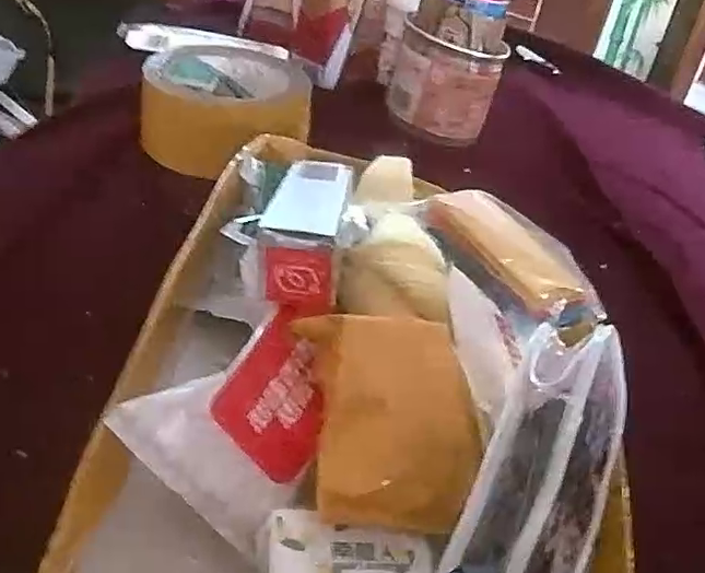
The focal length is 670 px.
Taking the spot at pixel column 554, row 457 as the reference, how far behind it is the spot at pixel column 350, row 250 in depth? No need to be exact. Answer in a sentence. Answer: The spot at pixel column 350, row 250 is 10 cm farther back.
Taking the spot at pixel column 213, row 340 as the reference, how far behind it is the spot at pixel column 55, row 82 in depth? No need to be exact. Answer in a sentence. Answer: The spot at pixel column 55, row 82 is 79 cm farther back.
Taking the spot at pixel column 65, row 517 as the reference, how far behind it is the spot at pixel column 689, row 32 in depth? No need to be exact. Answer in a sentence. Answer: The spot at pixel column 689, row 32 is 116 cm farther back.
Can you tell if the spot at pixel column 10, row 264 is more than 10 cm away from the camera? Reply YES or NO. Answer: YES.
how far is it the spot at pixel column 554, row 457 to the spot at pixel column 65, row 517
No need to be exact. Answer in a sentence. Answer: The distance is about 13 cm.
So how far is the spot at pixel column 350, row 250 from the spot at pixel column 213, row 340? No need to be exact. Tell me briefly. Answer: About 7 cm apart.
